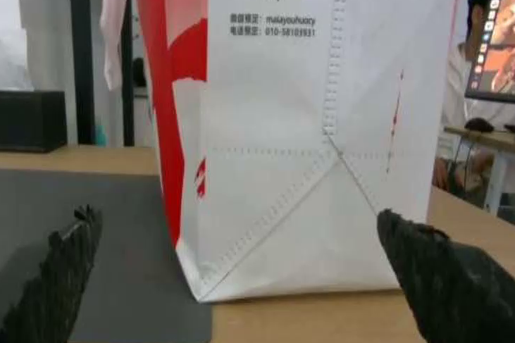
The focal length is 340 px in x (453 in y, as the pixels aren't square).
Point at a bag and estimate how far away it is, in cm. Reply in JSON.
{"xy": [295, 143], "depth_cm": 23.9}
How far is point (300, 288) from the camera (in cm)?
25.9
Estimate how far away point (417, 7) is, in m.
0.232
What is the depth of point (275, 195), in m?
0.244
